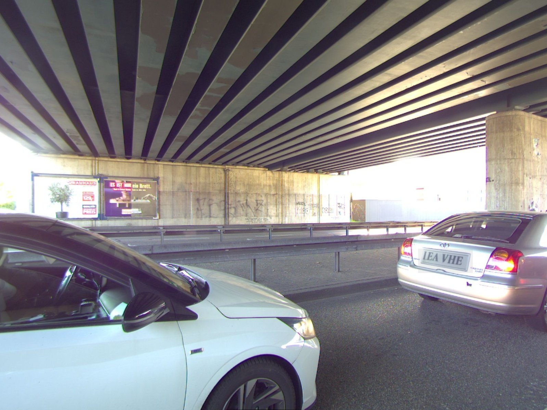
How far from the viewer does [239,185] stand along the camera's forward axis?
28184 millimetres

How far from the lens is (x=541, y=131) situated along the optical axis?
1333 cm

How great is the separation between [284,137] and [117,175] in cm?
1225

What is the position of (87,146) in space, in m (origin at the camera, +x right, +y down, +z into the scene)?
(-12.85, -3.87, 22.92)

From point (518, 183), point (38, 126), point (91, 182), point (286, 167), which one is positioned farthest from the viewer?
point (286, 167)

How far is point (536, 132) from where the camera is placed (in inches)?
519

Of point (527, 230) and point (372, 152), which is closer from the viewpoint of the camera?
point (527, 230)

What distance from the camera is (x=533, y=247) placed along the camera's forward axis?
4271mm

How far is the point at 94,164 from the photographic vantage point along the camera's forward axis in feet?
73.7

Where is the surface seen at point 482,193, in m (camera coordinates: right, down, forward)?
(7.99, -0.41, 13.10)

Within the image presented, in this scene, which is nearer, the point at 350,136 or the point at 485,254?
the point at 485,254

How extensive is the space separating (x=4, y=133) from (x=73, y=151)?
5.36 metres

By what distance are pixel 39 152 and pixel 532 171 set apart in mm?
25876

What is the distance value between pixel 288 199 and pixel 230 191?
577 cm

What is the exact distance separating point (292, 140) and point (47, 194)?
15769 millimetres

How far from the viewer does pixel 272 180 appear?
29.9m

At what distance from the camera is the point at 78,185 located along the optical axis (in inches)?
862

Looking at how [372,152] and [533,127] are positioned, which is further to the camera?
[372,152]

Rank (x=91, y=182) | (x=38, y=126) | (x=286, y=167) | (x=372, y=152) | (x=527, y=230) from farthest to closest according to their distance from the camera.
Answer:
(x=286, y=167)
(x=372, y=152)
(x=91, y=182)
(x=38, y=126)
(x=527, y=230)

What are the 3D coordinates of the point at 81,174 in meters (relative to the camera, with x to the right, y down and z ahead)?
(-12.74, -1.96, 21.98)

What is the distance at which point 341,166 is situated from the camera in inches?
1287

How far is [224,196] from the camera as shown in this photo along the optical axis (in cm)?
2745

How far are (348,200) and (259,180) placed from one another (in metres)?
11.0
